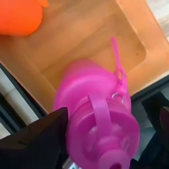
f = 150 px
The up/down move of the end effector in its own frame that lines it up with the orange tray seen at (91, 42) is 3.7 centimetres up.
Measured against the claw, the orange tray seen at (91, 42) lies left.
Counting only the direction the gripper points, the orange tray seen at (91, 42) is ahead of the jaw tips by 16.3 centimetres.
